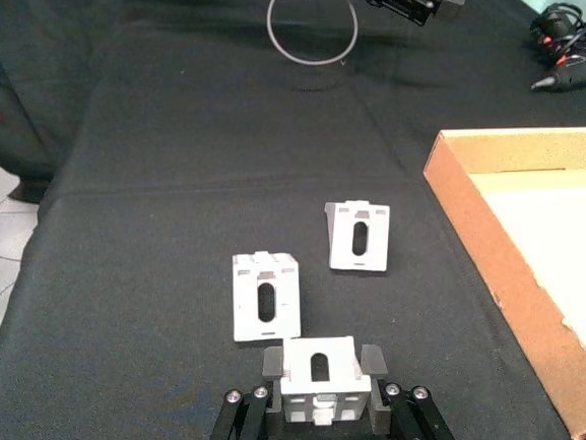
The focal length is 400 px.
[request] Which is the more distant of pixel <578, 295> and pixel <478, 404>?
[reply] It's pixel <578, 295>.
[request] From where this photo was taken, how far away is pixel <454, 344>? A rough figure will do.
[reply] Looks like 223 mm.
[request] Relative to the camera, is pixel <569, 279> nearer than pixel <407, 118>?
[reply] Yep.
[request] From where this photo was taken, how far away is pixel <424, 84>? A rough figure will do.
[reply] Roughly 415 mm from the viewpoint.
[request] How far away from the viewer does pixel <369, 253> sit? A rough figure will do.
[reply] Estimated at 244 mm.
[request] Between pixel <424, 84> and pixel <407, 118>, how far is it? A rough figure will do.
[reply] Around 72 mm.
